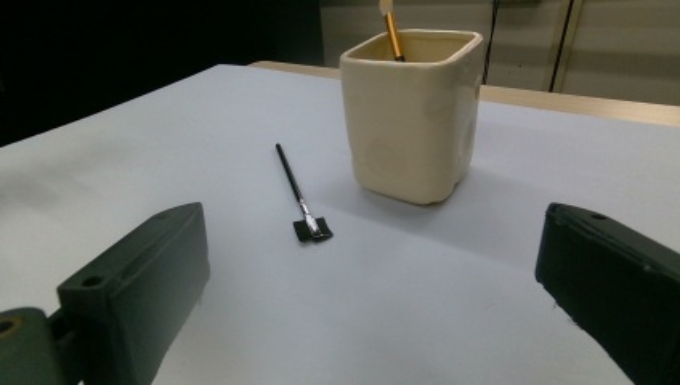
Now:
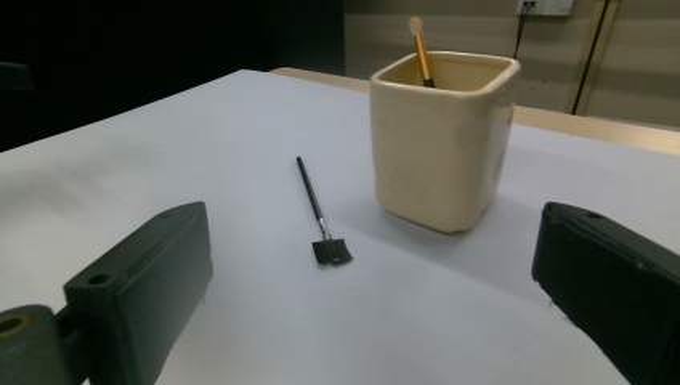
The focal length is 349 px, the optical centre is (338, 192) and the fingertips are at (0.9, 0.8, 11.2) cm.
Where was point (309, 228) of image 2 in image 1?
[290, 209]
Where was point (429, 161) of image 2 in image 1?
[400, 134]
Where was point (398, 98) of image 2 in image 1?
[368, 74]
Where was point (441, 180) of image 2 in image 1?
[414, 152]
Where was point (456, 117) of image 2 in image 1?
[423, 89]
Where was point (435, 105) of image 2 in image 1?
[402, 78]
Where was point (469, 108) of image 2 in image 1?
[434, 78]
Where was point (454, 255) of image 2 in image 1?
[431, 226]
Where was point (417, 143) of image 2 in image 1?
[389, 117]
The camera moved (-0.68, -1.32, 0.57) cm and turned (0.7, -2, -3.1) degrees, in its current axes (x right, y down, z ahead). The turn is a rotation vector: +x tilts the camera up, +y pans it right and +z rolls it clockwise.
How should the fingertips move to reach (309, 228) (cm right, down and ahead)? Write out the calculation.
In image 1: (290, 209)
Lens distortion: small
Without the rotation = (290, 209) rotated by (-0.7, 2, 3.1) degrees = (301, 211)
Shift in y = 211 - 228 = -17 px
Pixels from centre = 211 - 192 = 19 px
Depth = (focal length * move down - pixels from centre * move ahead) / shift = (349 * (-1.32) - 19 * 0.57) / (-17) = (-460.68 - 10.83) / (-17) = -471.51 / (-17) = 27.7 cm
Right of the camera = (x - centre x) * depth / focal length = (309 - 338) * 27.7 / 349 = -2.3 cm
Down from the camera = (y - centre y) * depth / focal length = (228 - 192) * 27.7 / 349 = 2.9 cm
Offset = (right, down, depth) - fingertips = (-2.3, 2.9, 27.7) - (0.9, 0.8, 11.2) = (-3.2, 2.1, 16.5) cm
Is that point where the fingertips would close? no
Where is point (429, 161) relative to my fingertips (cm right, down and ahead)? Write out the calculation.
In image 1: (400, 134)
Lens distortion: small
Without the rotation = (400, 134) rotated by (-0.7, 2, 3.1) degrees = (415, 142)
Shift in y = 142 - 161 = -19 px
Pixels from centre = 142 - 192 = -50 px
Depth = (focal length * move down - pixels from centre * move ahead) / shift = (349 * (-1.32) - (-50) * 0.57) / (-19) = (-460.68 - (-28.5)) / (-19) = -432.18 / (-19) = 22.7 cm
Right of the camera = (x - centre x) * depth / focal length = (429 - 338) * 22.7 / 349 = 5.9 cm
Down from the camera = (y - centre y) * depth / focal length = (161 - 192) * 22.7 / 349 = -2.0 cm
Offset = (right, down, depth) - fingertips = (5.9, -2.0, 22.7) - (0.9, 0.8, 11.2) = (5.0, -2.8, 11.5) cm
Is that point where the fingertips would close? no
